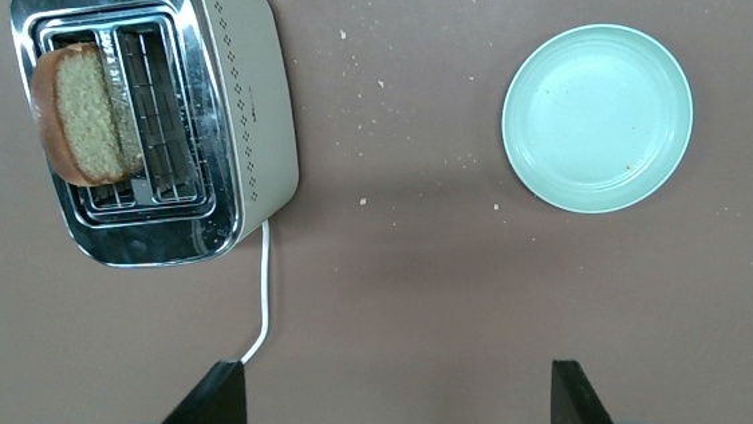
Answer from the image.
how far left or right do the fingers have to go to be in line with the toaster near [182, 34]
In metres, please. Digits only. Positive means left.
0.177
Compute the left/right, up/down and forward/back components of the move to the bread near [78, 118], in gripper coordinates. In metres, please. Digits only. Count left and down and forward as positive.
(0.246, -0.084, 0.215)
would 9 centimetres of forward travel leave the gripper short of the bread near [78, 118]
yes
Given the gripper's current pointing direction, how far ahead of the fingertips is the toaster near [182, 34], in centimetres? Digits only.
23.4
